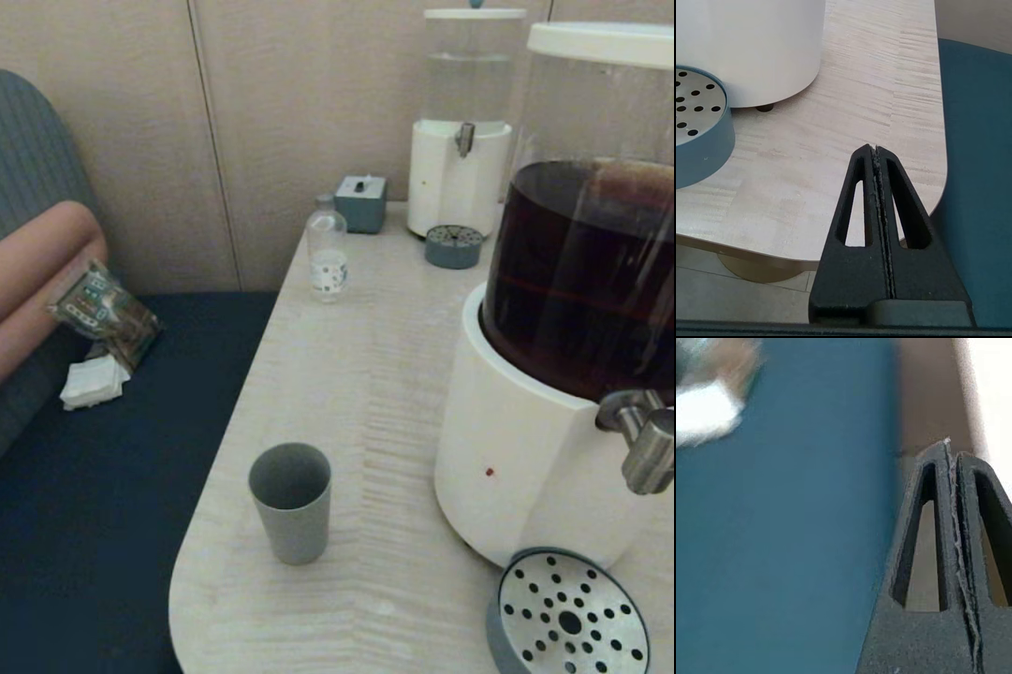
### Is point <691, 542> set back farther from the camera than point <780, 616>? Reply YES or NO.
YES

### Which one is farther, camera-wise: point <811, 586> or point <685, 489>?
point <685, 489>

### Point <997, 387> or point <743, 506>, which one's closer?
point <997, 387>

